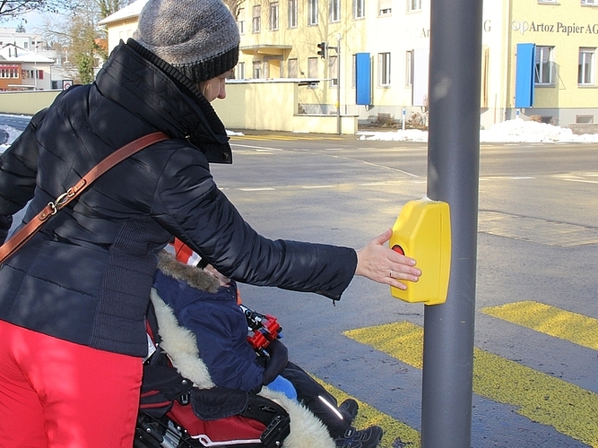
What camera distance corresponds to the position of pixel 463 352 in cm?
227

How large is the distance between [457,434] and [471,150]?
79 centimetres

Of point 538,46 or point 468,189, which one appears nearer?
point 468,189

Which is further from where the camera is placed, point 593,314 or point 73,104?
point 593,314

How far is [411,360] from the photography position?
4.74 meters

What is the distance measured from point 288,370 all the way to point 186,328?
68cm

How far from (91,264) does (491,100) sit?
3265 centimetres

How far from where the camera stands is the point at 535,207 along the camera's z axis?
424 inches

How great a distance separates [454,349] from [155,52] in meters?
1.12

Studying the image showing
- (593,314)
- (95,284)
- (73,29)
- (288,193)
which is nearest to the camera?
(95,284)

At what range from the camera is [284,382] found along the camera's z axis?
283 centimetres

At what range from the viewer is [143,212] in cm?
198

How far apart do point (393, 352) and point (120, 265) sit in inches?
123

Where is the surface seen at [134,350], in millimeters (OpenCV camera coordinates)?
(-408, 315, 2033)

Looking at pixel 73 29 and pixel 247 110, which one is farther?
pixel 73 29

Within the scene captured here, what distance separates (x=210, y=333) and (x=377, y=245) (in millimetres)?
614

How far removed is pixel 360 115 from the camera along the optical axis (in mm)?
40036

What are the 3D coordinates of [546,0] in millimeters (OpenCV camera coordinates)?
(9884, -8939, 33014)

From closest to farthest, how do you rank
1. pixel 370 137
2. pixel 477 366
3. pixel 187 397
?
pixel 187 397 → pixel 477 366 → pixel 370 137

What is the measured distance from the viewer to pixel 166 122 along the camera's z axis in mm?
1984

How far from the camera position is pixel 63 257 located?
200cm

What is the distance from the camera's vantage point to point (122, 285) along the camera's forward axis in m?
1.99

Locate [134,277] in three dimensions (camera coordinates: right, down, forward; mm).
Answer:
(-405, 131, 2008)
